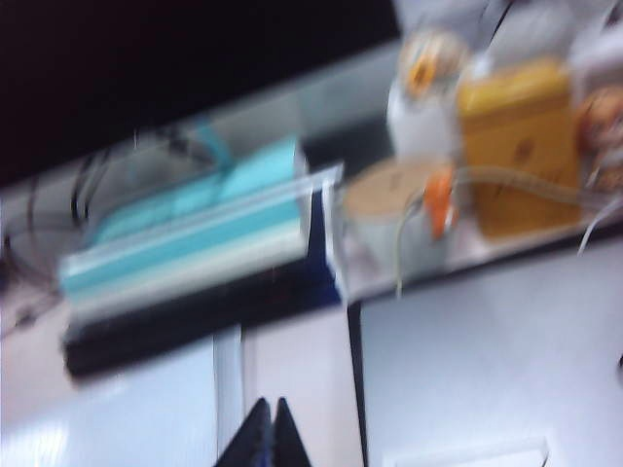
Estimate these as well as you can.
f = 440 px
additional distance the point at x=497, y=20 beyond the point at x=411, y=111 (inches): 5.6
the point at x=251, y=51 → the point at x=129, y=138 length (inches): 5.8
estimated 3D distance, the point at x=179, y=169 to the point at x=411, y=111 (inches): 12.2
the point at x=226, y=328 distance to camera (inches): 16.5
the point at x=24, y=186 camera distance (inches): 17.9
